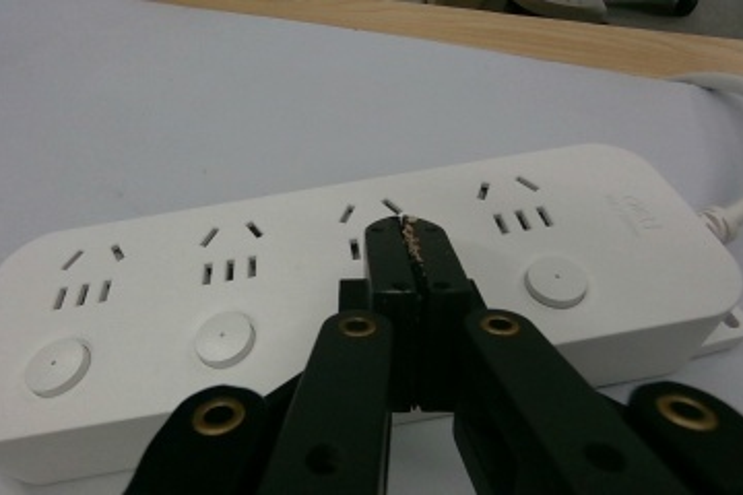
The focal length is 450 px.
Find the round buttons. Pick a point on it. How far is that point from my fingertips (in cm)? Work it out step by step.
Where the fingertips would meet: at (397, 282), depth ≈ 11.2 cm
Round buttons: at (225, 339), depth ≈ 10.9 cm
Ahead = object depth − fingertip depth = 10.9 − 11.2 = -0.3 cm
Right of the fingertips ≈ -4.2 cm
Down from the fingertips ≈ 1.4 cm
Straight-line distance = √(ahead² + right² + down²) = √((-0.3)² + (-4.2)² + 1.4²) = 4.4 cm
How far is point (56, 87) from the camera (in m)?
0.288
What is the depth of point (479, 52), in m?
0.259
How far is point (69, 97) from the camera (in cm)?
27.6
